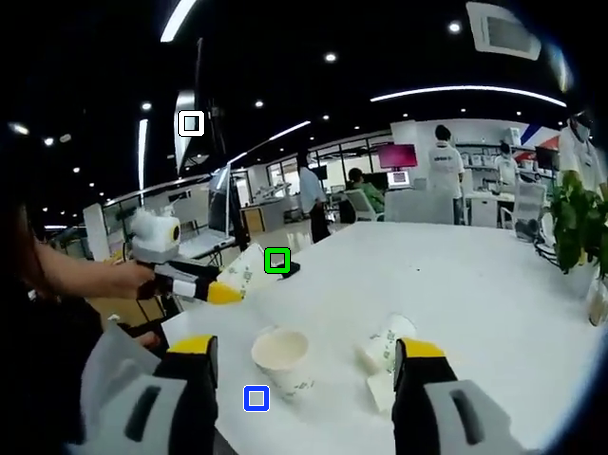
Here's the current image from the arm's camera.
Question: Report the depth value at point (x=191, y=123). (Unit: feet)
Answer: Around 1.3 feet.

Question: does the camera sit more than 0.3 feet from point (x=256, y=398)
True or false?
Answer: True.

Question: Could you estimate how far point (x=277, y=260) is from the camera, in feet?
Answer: Around 10.0 feet.

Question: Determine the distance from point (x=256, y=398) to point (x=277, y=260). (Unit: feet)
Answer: Around 9.4 feet.

